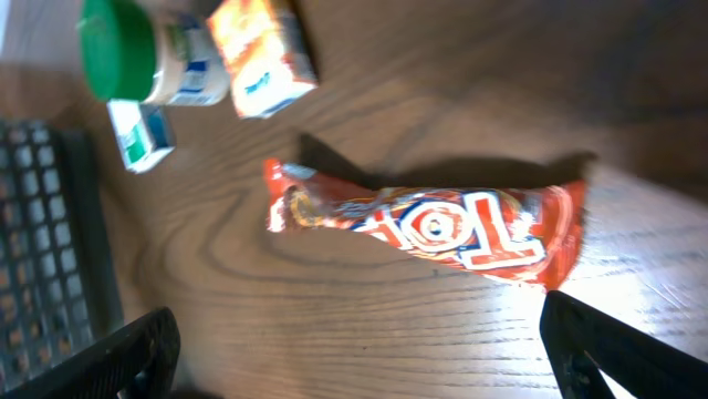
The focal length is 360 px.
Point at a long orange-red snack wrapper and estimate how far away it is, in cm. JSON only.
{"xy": [502, 234], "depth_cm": 14.5}
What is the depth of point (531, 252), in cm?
14.2
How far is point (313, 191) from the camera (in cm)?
20.1
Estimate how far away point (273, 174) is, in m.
0.221
